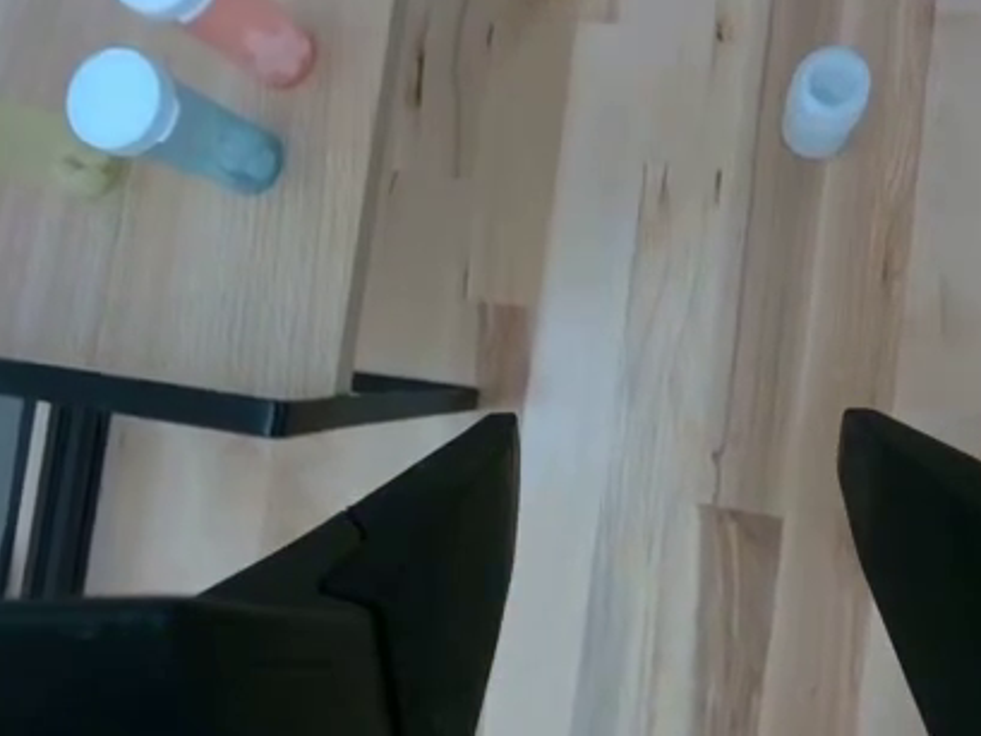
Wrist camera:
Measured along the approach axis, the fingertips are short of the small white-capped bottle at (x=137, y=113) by 4 in.
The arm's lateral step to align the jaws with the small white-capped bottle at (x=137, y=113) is 5 in left.
